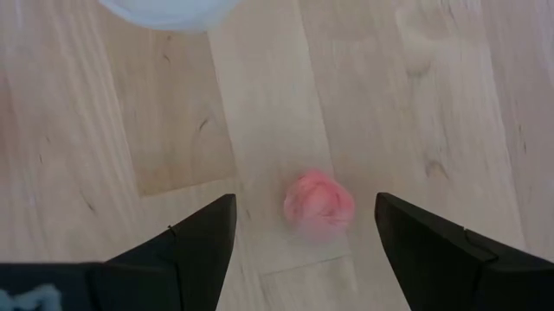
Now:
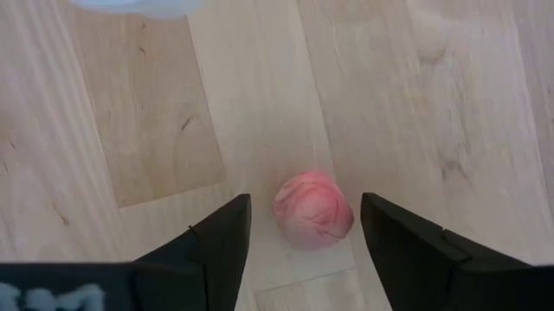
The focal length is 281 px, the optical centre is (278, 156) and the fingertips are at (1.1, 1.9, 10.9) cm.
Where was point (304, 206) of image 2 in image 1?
[309, 200]
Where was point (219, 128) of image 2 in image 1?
[232, 129]
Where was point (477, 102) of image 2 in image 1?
[456, 111]
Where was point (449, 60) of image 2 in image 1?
[433, 75]
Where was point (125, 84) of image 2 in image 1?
[151, 87]
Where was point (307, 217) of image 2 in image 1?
[312, 210]
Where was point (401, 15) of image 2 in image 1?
[391, 35]
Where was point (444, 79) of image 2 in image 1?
[428, 90]
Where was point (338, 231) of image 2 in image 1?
[338, 222]
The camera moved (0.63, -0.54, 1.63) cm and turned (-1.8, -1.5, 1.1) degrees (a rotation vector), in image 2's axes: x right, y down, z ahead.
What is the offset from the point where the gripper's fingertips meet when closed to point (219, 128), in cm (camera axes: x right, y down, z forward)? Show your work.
Match in image 1: (232, 129)
Lens distortion: small
With the camera's turn undone = (232, 129) rotated by (1.8, 1.5, -1.1) degrees = (239, 121)
Shift in x = 239 - 219 = 20 px
Pixels from centre = 239 - 278 = -39 px
Depth = (focal length · move right - pixels from centre · move ahead) / shift = (281 · 0.63 - (-39) · 1.63) / 20 = (177.03 - (-63.57)) / 20 = 240.6 / 20 = 12.0 cm
Right of the camera = (x - centre x) · depth / focal length = (219 - 278) · 12.0 / 281 = -2.5 cm
Down from the camera = (y - centre y) · depth / focal length = (128 - 156) · 12.0 / 281 = -1.2 cm
From the fingertips = (right, down, depth) - fingertips = (-2.5, -1.2, 12.0) - (1.1, 1.9, 10.9) = (-3.6, -3.1, 1.1) cm
Between the fingers? no
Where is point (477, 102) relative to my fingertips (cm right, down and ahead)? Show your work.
Match in image 1: (456, 111)
Lens distortion: small
With the camera's turn undone = (456, 111) rotated by (1.8, 1.5, -1.1) degrees = (467, 97)
Shift in x = 467 - 477 = -10 px
Pixels from centre = 467 - 278 = 189 px
Depth = (focal length · move right - pixels from centre · move ahead) / shift = (281 · 0.63 - 189 · 1.63) / (-10) = (177.03 - 308.07) / (-10) = -131.04 / (-10) = 13.1 cm
Right of the camera = (x - centre x) · depth / focal length = (477 - 278) · 13.1 / 281 = 9.3 cm
Down from the camera = (y - centre y) · depth / focal length = (102 - 156) · 13.1 / 281 = -2.5 cm
From the fingertips = (right, down, depth) - fingertips = (9.3, -2.5, 13.1) - (1.1, 1.9, 10.9) = (8.2, -4.4, 2.2) cm
Between the fingers? no
